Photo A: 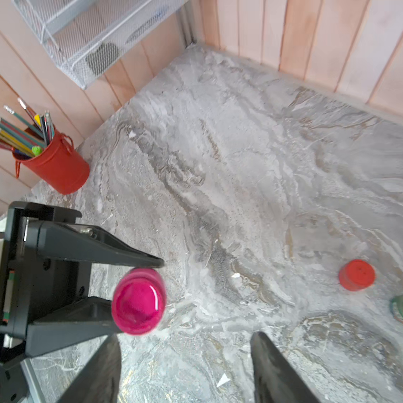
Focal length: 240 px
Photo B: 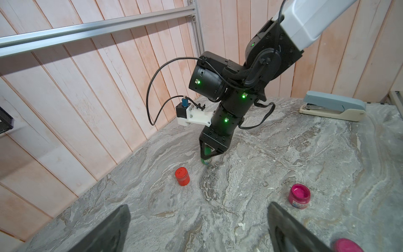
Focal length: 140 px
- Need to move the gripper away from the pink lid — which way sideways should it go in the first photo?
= right
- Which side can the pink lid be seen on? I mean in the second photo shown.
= right
